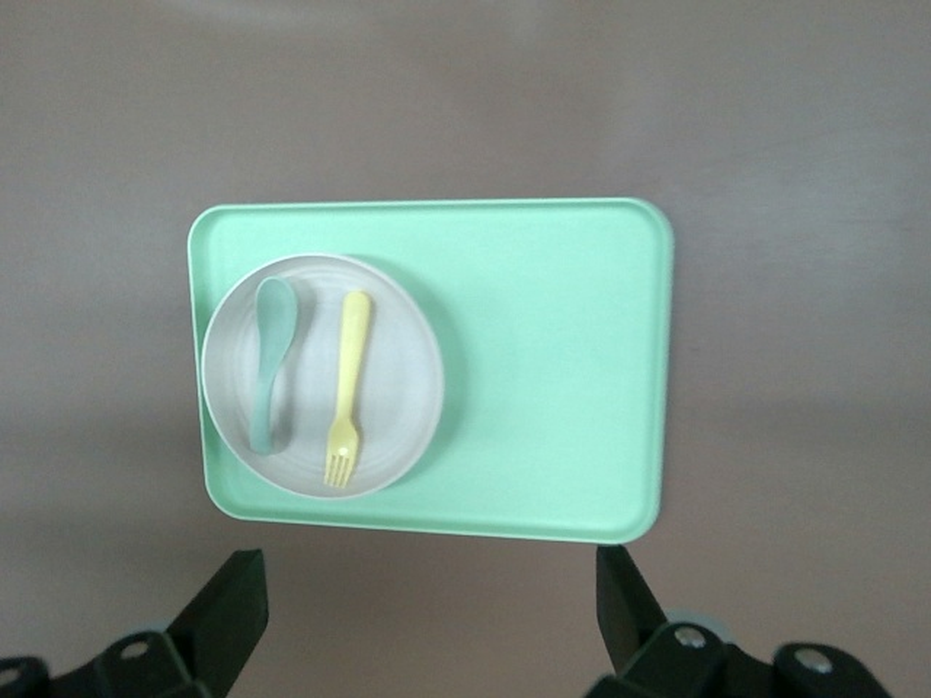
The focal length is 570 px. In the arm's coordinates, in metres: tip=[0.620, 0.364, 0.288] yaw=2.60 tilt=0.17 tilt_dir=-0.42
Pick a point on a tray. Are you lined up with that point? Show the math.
Tray: at (552, 364)
Spot straight below the gripper: (512, 377)
Gap right in the picture ≈ 0.030 m
Gap up in the picture ≈ 0.010 m
Picture right, in the arm's axes = (cos(yaw), sin(yaw)) = (cos(2.60), sin(2.60)) = (-0.857, 0.516)
Picture up, in the arm's axes = (-sin(yaw), cos(yaw)) = (-0.516, -0.857)
Move = gap right × picture right + gap up × picture up = 0.030 × (-0.857, 0.516) + 0.010 × (-0.516, -0.857) = (-0.031, 0.007) m
New position = tip + move = (0.620, 0.364) + (-0.031, 0.007) = (0.589, 0.371) m
Length of the move = √((-0.031)² + 0.007²) = 0.032 m
Lined up (within 0.02 m)? 0.032 ≥ 0.02, so no
